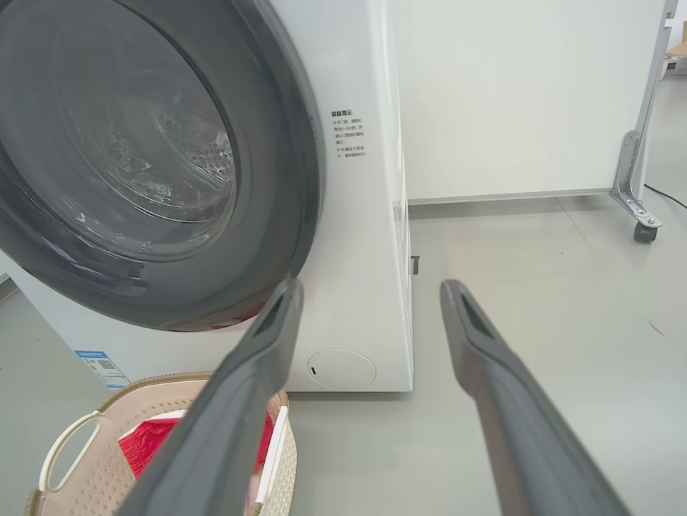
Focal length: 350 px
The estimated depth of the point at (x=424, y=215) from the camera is 1.211 m.
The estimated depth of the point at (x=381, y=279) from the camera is 0.456 m.
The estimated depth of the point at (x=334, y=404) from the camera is 0.619 m.
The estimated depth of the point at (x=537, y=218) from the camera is 1.048 m.
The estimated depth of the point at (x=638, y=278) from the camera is 0.751 m.
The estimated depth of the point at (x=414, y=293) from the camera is 0.853 m.
